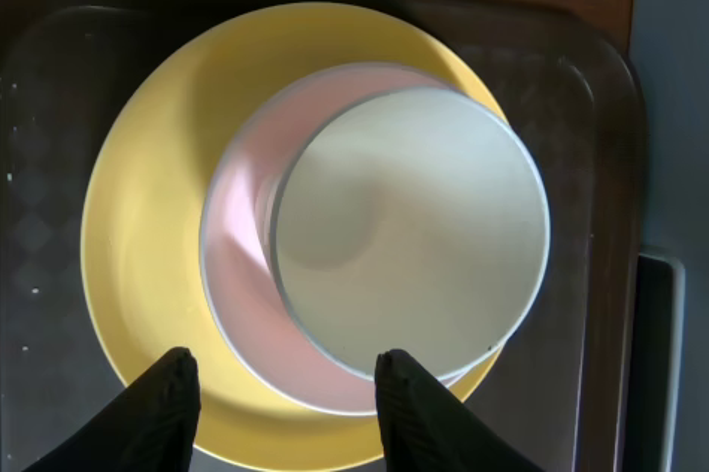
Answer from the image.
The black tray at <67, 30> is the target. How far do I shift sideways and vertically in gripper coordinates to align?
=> left: 82 mm and up: 51 mm
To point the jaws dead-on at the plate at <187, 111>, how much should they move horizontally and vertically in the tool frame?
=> left: 37 mm and up: 23 mm
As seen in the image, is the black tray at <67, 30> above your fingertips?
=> yes
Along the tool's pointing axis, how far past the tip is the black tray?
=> roughly 122 mm
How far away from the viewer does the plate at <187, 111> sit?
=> roughly 183 mm
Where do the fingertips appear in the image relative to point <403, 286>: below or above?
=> below
